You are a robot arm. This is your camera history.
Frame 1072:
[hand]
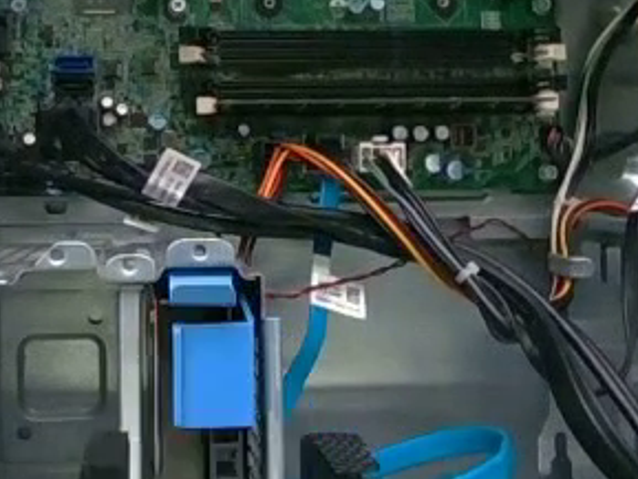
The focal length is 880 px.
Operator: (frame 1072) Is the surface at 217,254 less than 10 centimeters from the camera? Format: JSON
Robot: {"answer": false}
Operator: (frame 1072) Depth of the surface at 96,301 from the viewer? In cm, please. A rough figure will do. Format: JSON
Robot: {"answer_cm": 37}
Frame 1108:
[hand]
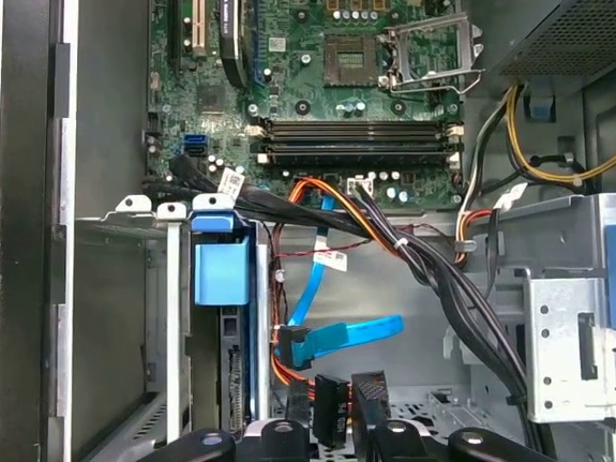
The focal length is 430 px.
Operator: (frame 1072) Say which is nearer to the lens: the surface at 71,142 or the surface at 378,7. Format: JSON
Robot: {"answer": "surface at 71,142"}
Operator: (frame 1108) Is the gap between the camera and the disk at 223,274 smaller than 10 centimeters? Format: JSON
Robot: {"answer": false}
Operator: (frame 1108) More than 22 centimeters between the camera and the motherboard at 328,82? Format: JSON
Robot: {"answer": true}
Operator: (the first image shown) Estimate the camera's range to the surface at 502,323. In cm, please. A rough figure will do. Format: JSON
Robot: {"answer_cm": 33}
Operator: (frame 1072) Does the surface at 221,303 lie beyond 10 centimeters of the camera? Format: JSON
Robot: {"answer": true}
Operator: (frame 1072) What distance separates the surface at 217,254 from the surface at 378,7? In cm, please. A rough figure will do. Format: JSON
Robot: {"answer_cm": 18}
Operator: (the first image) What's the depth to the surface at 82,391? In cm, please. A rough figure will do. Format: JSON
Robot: {"answer_cm": 37}
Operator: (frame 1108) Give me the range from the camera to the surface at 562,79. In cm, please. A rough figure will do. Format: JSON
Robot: {"answer_cm": 32}
